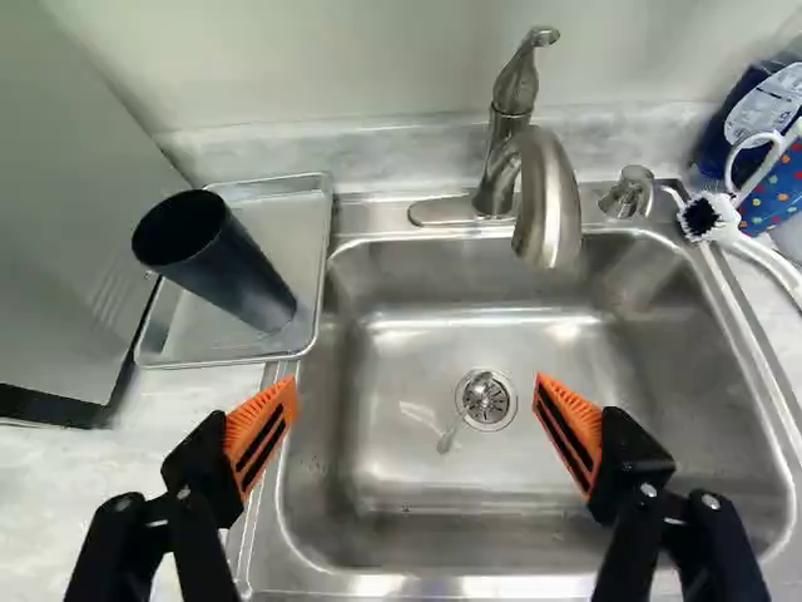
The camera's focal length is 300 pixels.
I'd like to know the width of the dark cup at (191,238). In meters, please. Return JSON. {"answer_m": 0.082}
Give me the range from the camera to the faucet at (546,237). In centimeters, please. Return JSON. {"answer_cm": 21.7}
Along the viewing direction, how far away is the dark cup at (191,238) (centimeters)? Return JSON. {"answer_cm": 31.0}
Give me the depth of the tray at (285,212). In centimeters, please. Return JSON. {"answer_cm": 50.1}
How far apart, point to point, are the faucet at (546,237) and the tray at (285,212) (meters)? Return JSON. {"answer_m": 0.436}
